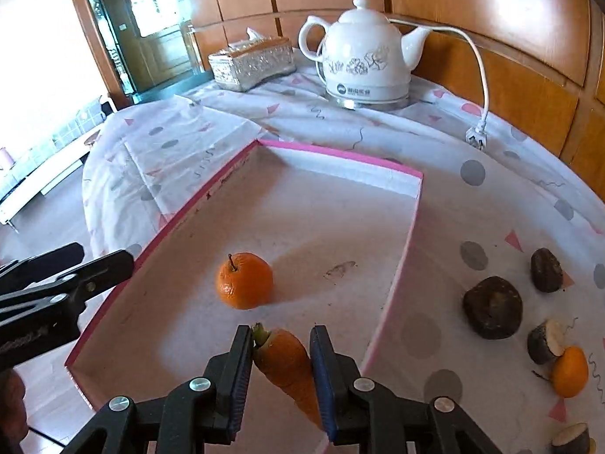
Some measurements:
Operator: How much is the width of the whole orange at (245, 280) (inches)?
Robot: 1.5 inches
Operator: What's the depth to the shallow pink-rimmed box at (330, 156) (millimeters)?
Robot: 253 millimeters
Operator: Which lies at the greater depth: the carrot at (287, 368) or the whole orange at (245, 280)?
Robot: the whole orange
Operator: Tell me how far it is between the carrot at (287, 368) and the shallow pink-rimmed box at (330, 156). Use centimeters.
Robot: 21.5 centimeters
